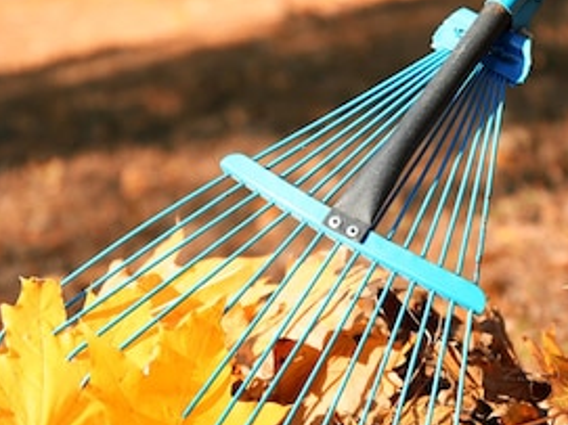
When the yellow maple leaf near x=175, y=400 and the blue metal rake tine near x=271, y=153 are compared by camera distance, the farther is the blue metal rake tine.
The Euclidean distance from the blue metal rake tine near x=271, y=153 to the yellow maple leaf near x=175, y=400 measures 0.311m.
